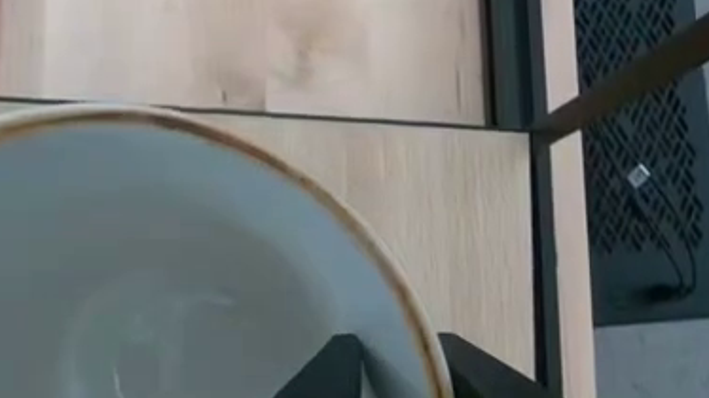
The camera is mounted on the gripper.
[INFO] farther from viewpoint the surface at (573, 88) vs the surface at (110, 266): the surface at (573, 88)
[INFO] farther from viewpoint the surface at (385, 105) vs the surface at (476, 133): the surface at (385, 105)
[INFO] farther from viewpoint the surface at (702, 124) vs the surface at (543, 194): the surface at (702, 124)
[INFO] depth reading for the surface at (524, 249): 22cm
